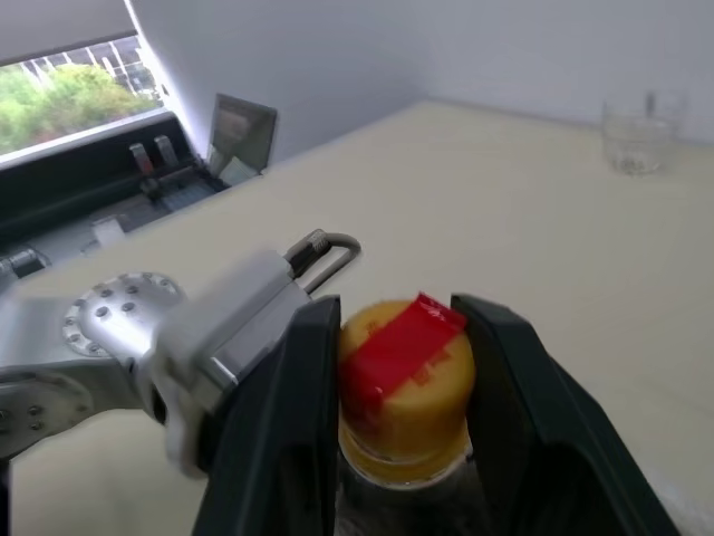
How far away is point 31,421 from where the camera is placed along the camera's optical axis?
0.667 ft

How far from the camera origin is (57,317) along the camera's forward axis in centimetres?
21.5

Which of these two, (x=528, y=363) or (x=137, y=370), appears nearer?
(x=528, y=363)

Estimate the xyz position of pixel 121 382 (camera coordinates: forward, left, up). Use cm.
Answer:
(20.6, 10.9, -5.3)

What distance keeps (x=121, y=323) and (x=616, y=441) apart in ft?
0.670

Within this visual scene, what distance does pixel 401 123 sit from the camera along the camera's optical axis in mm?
790

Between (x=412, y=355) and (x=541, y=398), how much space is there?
2.5 centimetres

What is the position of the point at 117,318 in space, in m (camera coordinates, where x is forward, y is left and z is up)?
(0.206, 0.110, -0.024)

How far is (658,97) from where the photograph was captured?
49.2 cm

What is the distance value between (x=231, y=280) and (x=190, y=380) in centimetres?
3.2

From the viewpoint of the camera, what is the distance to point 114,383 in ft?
0.677

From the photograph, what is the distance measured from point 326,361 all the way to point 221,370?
2.75 inches

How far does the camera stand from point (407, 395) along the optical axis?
0.076 m

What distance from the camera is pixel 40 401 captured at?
20.0 centimetres

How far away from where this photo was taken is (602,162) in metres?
0.537

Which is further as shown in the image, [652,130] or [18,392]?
[652,130]

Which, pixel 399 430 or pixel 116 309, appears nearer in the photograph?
pixel 399 430

